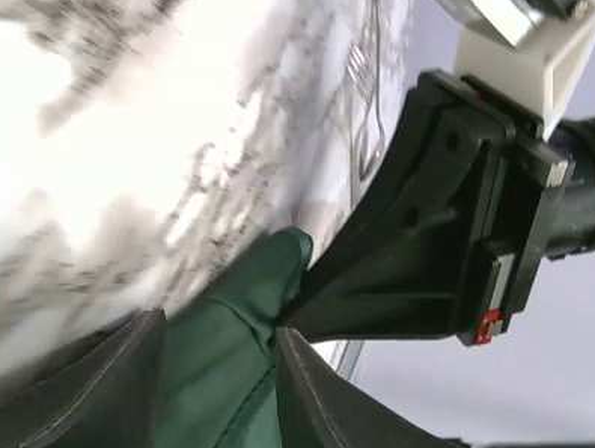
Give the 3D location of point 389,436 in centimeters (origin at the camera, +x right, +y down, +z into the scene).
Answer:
(1.2, 2.8, 7.9)

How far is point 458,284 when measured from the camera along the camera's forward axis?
25.2 cm

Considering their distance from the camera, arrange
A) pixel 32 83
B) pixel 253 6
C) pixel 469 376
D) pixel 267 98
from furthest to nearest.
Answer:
pixel 469 376 > pixel 267 98 > pixel 253 6 > pixel 32 83

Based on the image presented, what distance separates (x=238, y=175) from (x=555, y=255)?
0.486 feet

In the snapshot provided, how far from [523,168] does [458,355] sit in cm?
66.3

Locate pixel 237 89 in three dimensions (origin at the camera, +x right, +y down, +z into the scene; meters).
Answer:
(-0.019, -0.041, 0.184)

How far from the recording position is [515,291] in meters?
0.249

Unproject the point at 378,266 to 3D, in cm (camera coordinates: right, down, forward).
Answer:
(3.3, 1.8, 24.9)

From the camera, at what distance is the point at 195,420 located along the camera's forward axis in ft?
0.596

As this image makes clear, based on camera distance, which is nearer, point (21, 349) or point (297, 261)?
point (21, 349)

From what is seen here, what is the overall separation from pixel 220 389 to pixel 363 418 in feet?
0.390

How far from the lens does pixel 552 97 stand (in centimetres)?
21.9

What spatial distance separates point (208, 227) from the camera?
0.181 m

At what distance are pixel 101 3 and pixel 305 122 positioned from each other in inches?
6.75

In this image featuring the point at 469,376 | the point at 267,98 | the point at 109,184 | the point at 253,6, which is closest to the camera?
the point at 109,184

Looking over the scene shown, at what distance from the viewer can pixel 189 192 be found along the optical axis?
0.527 feet

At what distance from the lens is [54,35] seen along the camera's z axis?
0.096 m

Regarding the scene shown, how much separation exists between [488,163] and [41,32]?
0.169 meters

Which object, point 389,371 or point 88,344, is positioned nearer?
point 88,344

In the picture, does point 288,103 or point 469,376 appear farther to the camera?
point 469,376

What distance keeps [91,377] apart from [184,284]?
70mm

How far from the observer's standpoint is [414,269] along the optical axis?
256 millimetres

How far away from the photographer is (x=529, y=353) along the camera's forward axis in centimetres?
80.8
